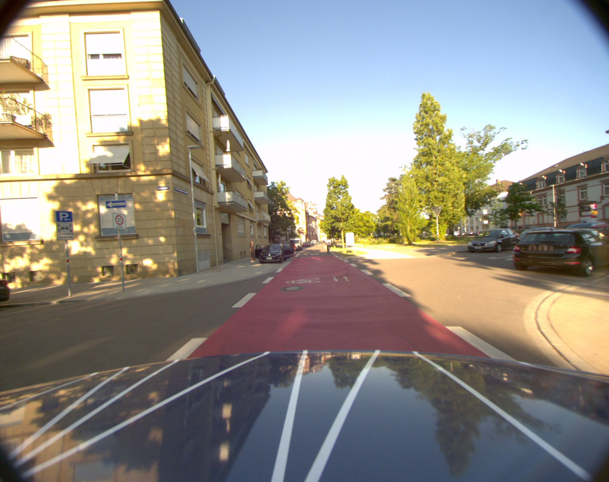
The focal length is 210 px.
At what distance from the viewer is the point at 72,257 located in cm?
1086

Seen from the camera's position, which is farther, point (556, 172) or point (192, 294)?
point (556, 172)

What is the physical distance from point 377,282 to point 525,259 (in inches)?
203

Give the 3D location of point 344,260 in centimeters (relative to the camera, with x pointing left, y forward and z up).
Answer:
(-276, 1522, -122)

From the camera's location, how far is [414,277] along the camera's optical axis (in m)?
7.89

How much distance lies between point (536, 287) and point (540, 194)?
6048 centimetres

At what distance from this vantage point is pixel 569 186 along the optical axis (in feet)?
132

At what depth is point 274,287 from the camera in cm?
796

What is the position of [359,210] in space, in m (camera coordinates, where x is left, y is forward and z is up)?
(-15.59, 61.79, 9.39)

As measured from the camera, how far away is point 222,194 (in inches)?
638

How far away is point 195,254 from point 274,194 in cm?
2631

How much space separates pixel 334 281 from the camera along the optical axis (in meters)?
7.80

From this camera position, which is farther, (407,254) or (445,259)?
(407,254)

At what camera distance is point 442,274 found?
806cm

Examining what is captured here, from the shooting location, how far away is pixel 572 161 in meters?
41.9

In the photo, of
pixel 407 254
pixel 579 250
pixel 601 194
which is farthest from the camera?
pixel 601 194

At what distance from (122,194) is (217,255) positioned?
6709mm

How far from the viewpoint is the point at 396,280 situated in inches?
294

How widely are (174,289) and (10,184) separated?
10404 mm

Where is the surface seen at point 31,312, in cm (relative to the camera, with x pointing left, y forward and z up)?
(895, 699, -225)

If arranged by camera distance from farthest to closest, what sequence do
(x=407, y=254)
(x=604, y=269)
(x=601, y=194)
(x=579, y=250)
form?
1. (x=601, y=194)
2. (x=407, y=254)
3. (x=604, y=269)
4. (x=579, y=250)

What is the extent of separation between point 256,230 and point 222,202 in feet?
40.2

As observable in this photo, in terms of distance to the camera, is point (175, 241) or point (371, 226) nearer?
point (175, 241)
